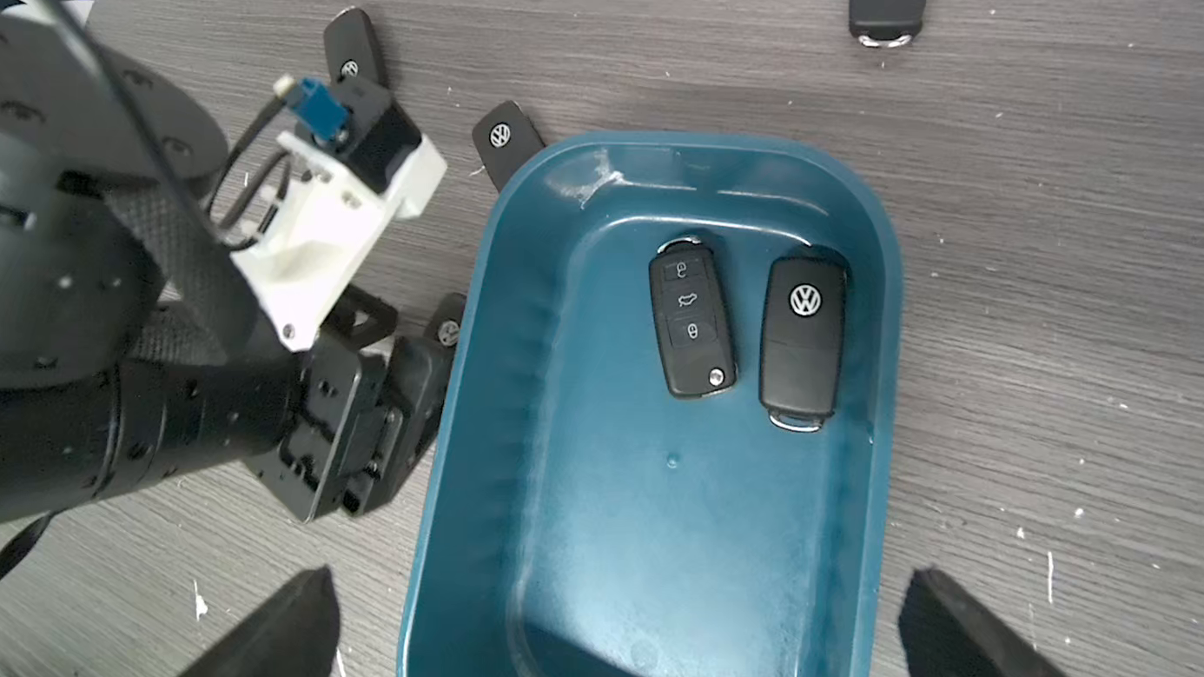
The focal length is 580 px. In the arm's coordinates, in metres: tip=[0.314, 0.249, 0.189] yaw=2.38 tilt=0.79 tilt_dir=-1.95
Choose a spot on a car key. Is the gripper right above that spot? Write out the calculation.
Car key: pixel (693, 330)
Spot straight below the gripper: (779, 491)
Offset right in the picture ≈ -0.032 m
Offset up in the picture ≈ 0.064 m
Picture right, in the arm's axes = (cos(yaw), sin(yaw)) = (cos(2.38), sin(2.38)) = (-0.724, 0.690)
Picture up, in the arm's axes = (-sin(yaw), cos(yaw)) = (-0.690, -0.724)
Move = offset right × picture right + offset up × picture up = -0.032 × (-0.724, 0.690) + 0.064 × (-0.690, -0.724) = (-0.021, -0.068) m
Goal = tip + move = (0.314, 0.249) + (-0.021, -0.068) = (0.293, 0.181) m
Length of the move = √((-0.021)² + (-0.068)²) = 0.071 m
Lined up (within 0.02 m)? 0.071 ≥ 0.02, so no
